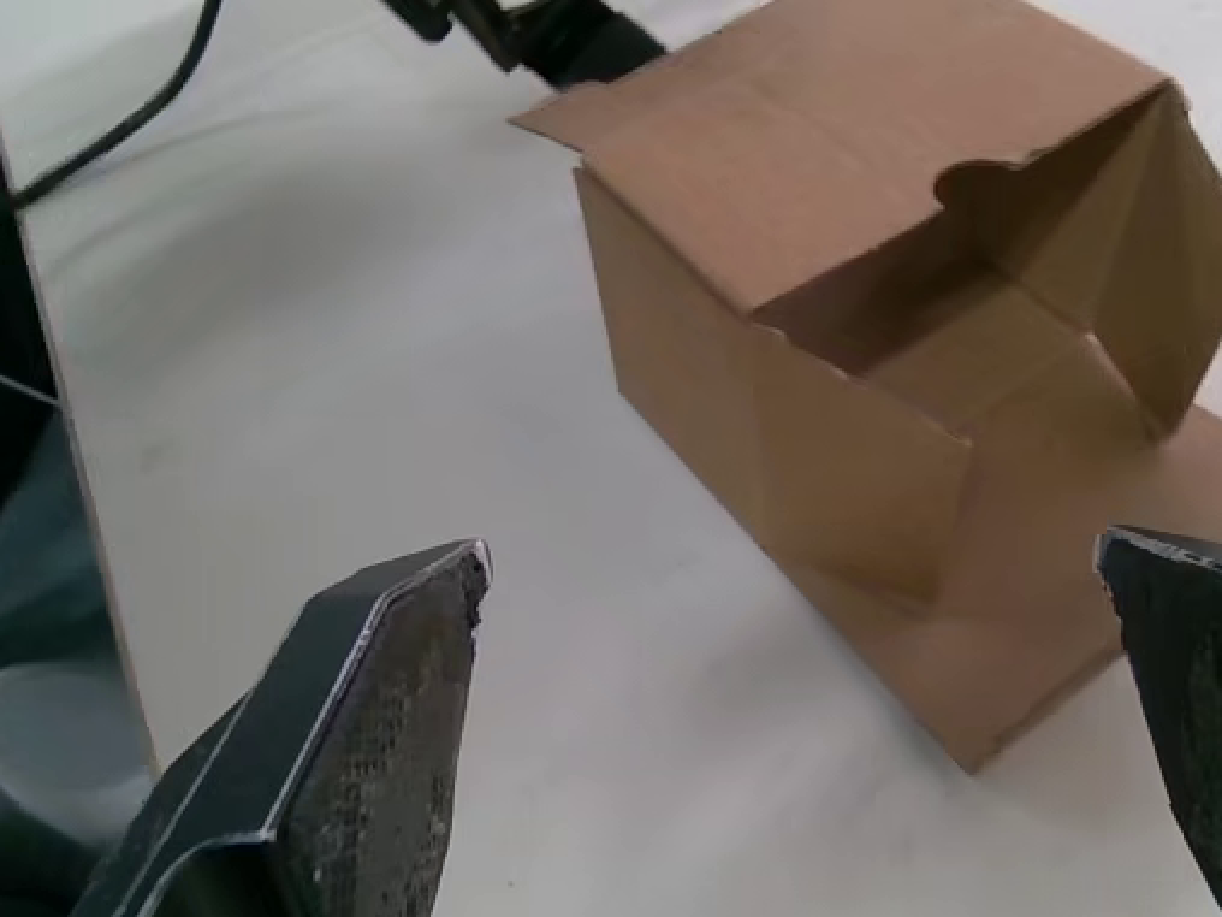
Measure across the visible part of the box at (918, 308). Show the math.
True span ≈ 12.9 cm
Endpoints: (702, 478), (1183, 101)
Apparent span = √((1183 - 702)² + (478 - 101)²) = 611 px
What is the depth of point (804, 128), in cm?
19.7
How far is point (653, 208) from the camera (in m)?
0.19
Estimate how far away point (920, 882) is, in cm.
17.6
